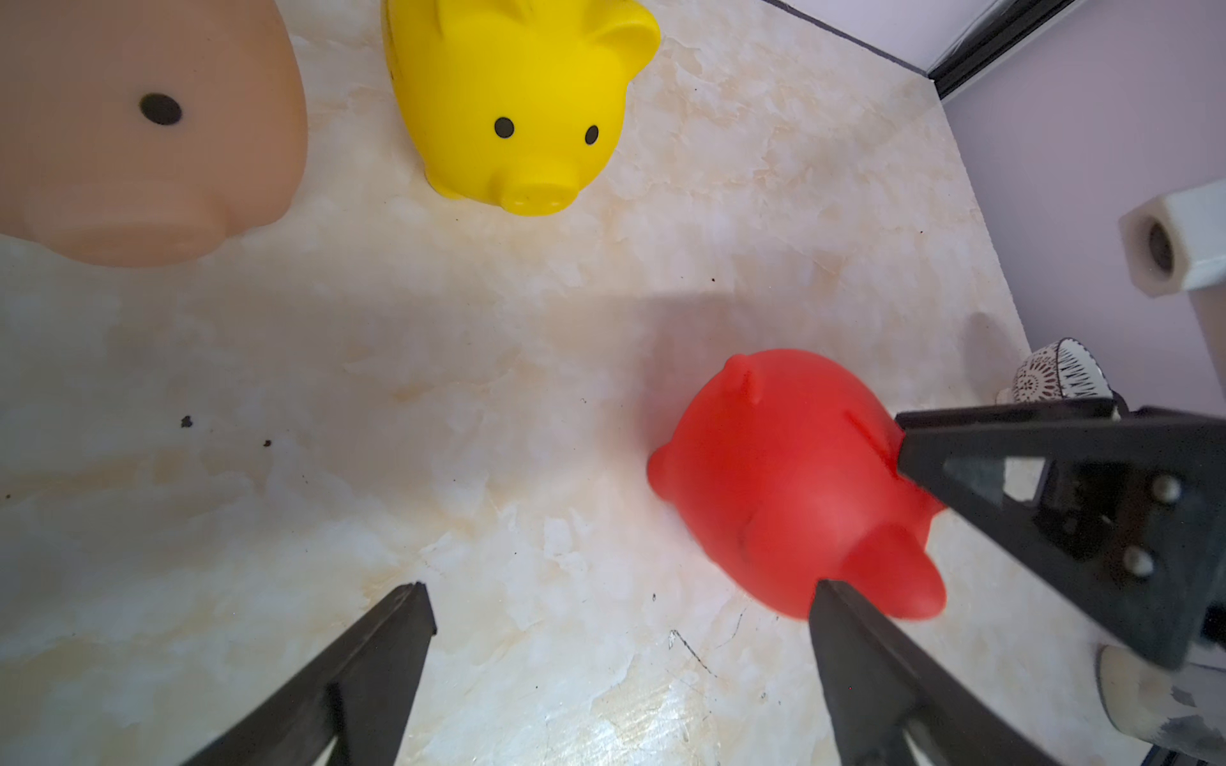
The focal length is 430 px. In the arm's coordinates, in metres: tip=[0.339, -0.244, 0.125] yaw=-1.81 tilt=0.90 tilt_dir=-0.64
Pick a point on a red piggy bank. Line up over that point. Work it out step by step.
Red piggy bank: at (789, 493)
Spot straight below the gripper: (504, 568)
Gap right in the picture ≈ 0.082 m
Gap up in the picture ≈ 0.027 m
Picture right, in the arm's axes = (cos(yaw), sin(yaw)) = (cos(-1.81), sin(-1.81)) = (-0.237, -0.972)
Picture up, in the arm's axes = (-sin(yaw), cos(yaw)) = (0.972, -0.237)
Move = gap right · picture right + gap up · picture up = 0.082 · (-0.237, -0.972) + 0.027 · (0.972, -0.237) = (0.007, -0.086) m
New position = tip + move = (0.339, -0.244) + (0.007, -0.086) = (0.346, -0.330) m
Length of the move = √(0.007² + (-0.086)²) = 0.086 m
Lined up before moving (within 0.02 m)? 0.086 ≥ 0.02, so no
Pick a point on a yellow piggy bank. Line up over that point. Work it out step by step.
Yellow piggy bank: at (513, 75)
Spot straight below the gripper: (504, 568)
Gap right in the picture ≈ -0.030 m, after correcting for the viewing angle (in raw pixels, the point is right of the landing spot)
Gap up in the picture ≈ 0.157 m
Picture right, in the arm's axes = (cos(yaw), sin(yaw)) = (cos(-1.81), sin(-1.81)) = (-0.237, -0.972)
Picture up, in the arm's axes = (-sin(yaw), cos(yaw)) = (0.972, -0.237)
Move = gap right · picture right + gap up · picture up = -0.030 · (-0.237, -0.972) + 0.157 · (0.972, -0.237) = (0.160, -0.008) m
New position = tip + move = (0.339, -0.244) + (0.160, -0.008) = (0.499, -0.252) m
Length of the move = √(0.160² + (-0.008)²) = 0.160 m
Lined up before moving (within 0.02 m)? 0.160 ≥ 0.02, so no
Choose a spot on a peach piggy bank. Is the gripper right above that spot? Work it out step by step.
Peach piggy bank: at (155, 118)
Spot straight below the gripper: (504, 568)
Gap right in the picture ≈ -0.115 m
Gap up in the picture ≈ 0.107 m
Picture right, in the arm's axes = (cos(yaw), sin(yaw)) = (cos(-1.81), sin(-1.81)) = (-0.237, -0.972)
Picture up, in the arm's axes = (-sin(yaw), cos(yaw)) = (0.972, -0.237)
Move = gap right · picture right + gap up · picture up = -0.115 · (-0.237, -0.972) + 0.107 · (0.972, -0.237) = (0.131, 0.086) m
New position = tip + move = (0.339, -0.244) + (0.131, 0.086) = (0.470, -0.158) m
Length of the move = √(0.131² + 0.086²) = 0.157 m
Lined up (within 0.02 m)? 0.157 ≥ 0.02, so no
